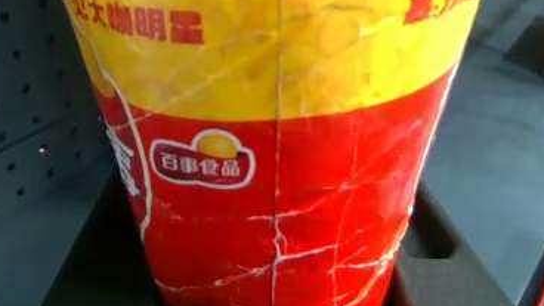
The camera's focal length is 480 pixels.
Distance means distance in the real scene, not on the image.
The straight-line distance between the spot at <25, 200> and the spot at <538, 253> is 37.0 cm.
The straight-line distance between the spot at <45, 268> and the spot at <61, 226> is 3.4 cm.
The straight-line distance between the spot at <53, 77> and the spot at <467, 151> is 35.6 cm.
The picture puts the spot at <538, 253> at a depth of 37.3 cm.
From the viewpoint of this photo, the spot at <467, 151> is 45.6 cm away.
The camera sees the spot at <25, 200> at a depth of 32.4 cm.
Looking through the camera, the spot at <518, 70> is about 57.3 cm away.
